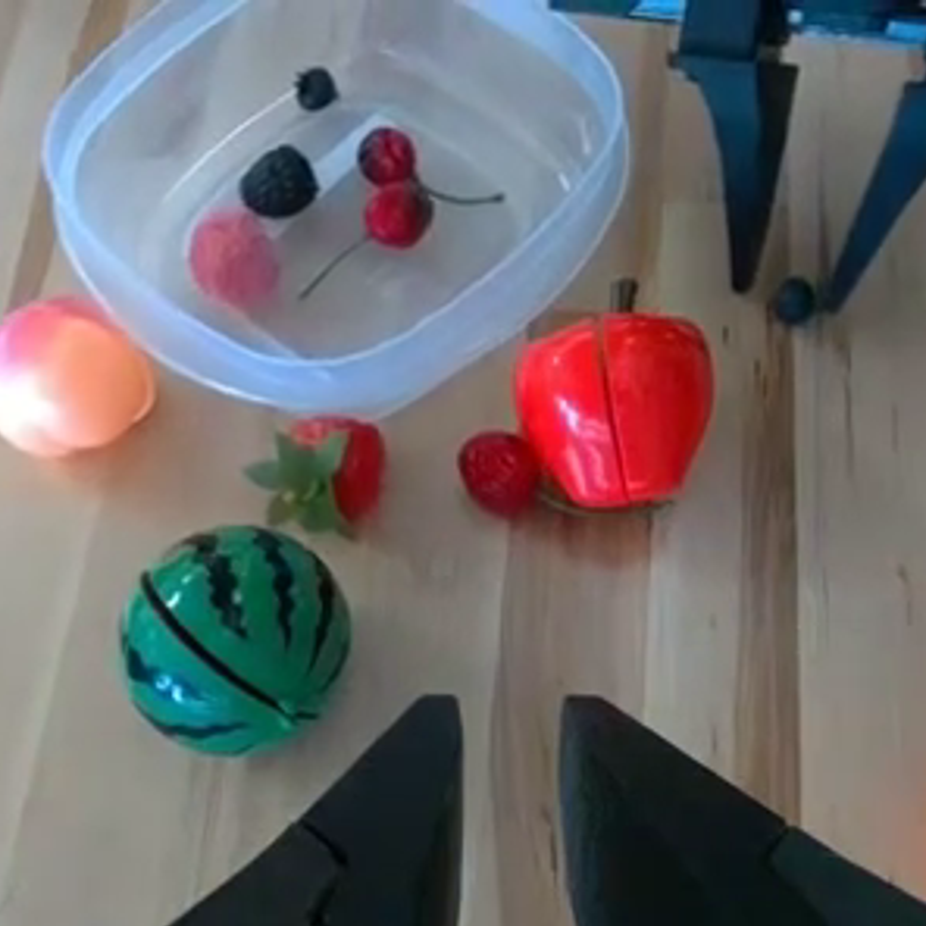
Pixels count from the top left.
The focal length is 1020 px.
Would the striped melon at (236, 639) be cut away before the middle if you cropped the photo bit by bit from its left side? yes
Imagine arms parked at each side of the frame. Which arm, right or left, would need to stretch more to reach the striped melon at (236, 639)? right
